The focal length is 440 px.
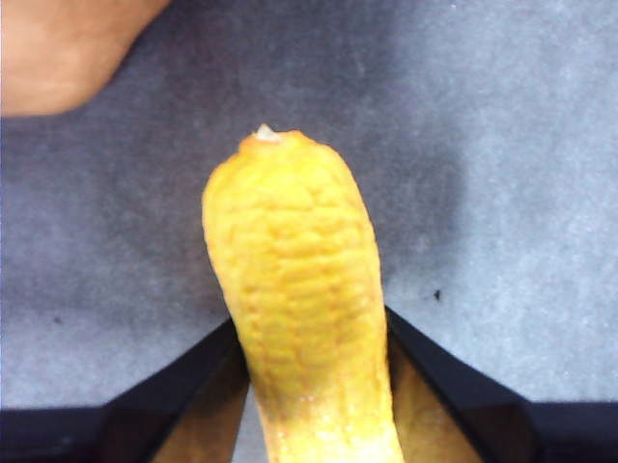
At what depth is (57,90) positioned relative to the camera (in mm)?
92

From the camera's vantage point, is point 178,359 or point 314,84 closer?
point 178,359

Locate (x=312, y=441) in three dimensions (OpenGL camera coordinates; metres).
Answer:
(-0.001, -0.051, -0.107)

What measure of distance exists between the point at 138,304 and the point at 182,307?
0.041 ft

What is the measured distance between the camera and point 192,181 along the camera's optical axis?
130mm

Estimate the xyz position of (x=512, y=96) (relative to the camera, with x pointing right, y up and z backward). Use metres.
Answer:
(0.066, 0.046, -0.148)

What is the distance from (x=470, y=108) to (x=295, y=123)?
5.9 cm

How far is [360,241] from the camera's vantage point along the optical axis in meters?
0.10

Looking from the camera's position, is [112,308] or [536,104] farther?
[536,104]

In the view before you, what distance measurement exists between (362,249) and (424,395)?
1.42 inches

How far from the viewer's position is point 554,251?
0.16 metres

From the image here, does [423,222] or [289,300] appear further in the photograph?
[423,222]

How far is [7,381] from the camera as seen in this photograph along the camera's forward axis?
0.412 feet

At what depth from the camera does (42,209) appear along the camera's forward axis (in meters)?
0.12

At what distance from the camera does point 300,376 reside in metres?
0.10

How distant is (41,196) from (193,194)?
0.04m

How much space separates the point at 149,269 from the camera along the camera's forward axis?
130 millimetres

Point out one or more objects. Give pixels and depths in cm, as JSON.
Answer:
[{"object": "yellow vegetable", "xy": [298, 280], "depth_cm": 9.9}]
